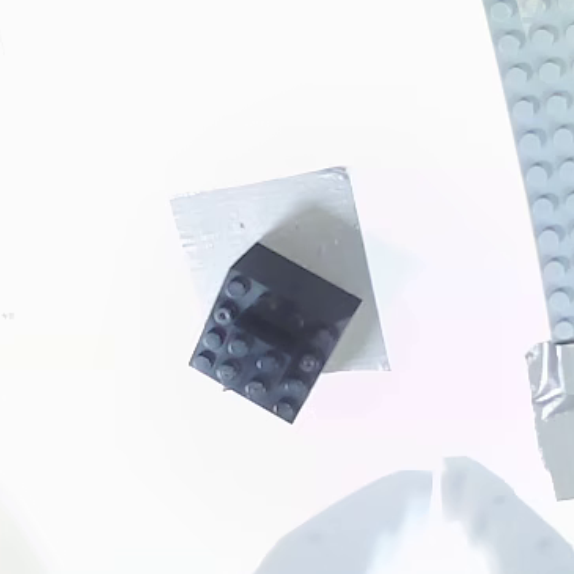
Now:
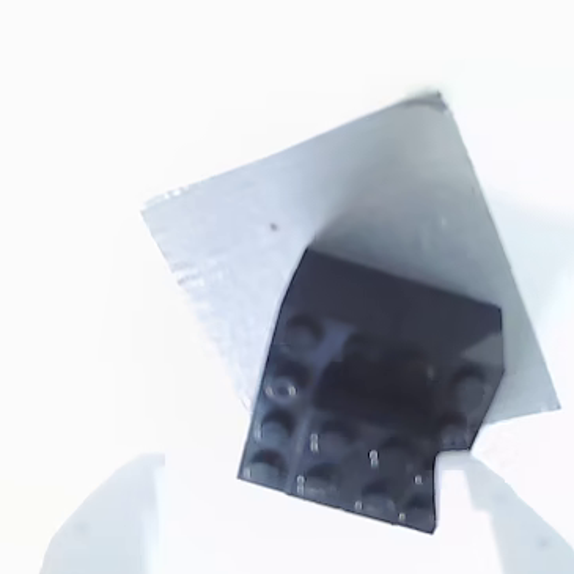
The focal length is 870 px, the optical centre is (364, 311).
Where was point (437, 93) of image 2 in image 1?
[344, 168]
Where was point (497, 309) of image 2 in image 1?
[359, 300]
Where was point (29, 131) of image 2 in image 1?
[114, 138]
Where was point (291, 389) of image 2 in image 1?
[227, 316]
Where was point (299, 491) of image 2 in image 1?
[217, 375]
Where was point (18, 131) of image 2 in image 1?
[107, 136]
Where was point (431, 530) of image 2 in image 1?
[291, 421]
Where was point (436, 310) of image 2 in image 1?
[318, 290]
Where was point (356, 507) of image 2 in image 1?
[245, 391]
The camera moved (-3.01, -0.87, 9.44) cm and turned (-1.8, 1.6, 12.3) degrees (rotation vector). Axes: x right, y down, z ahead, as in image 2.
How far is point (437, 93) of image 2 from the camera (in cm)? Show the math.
In image 1: (344, 168)
Lens distortion: too large to triangulate
Depth: about 12.0 cm
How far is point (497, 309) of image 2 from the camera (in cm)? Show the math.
In image 1: (359, 300)
Lens distortion: small
Without the rotation = (359, 300) rotated by (1.8, -1.6, -12.3) degrees = (330, 277)
Disparity in x = 330 - 497 = -167 px
Pixels from centre = 330 - 364 = -34 px
Depth = (focal length * move right - pixels from centre * move ahead) / disparity = (870 * (-3.01) - (-34) * 9.44) / (-167) = (-2618.7 - (-320.96)) / (-167) = -2297.74 / (-167) = 13.8 cm
